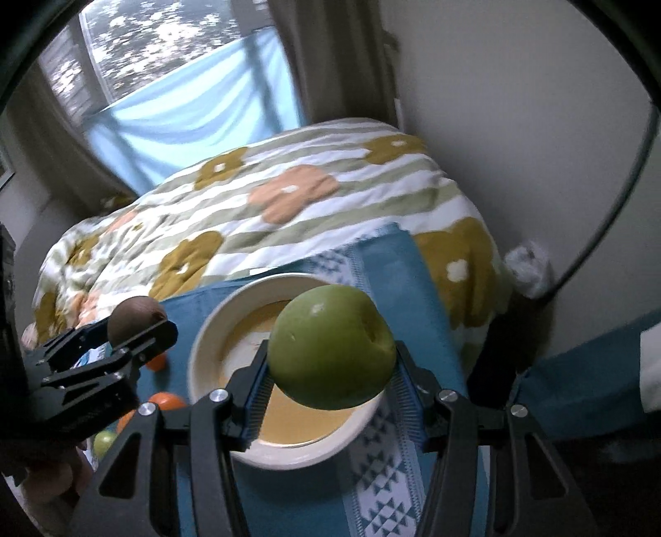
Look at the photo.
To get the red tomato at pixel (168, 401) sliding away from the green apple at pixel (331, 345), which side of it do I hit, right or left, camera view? Right.
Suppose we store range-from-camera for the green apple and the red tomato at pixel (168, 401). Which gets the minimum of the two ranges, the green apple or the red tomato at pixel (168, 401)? The green apple.
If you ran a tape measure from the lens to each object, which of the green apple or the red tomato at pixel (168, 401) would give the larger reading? The red tomato.
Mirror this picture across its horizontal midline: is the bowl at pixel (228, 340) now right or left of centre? Left.
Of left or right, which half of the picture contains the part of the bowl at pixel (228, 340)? Left.
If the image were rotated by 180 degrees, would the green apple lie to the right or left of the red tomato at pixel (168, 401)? Left.
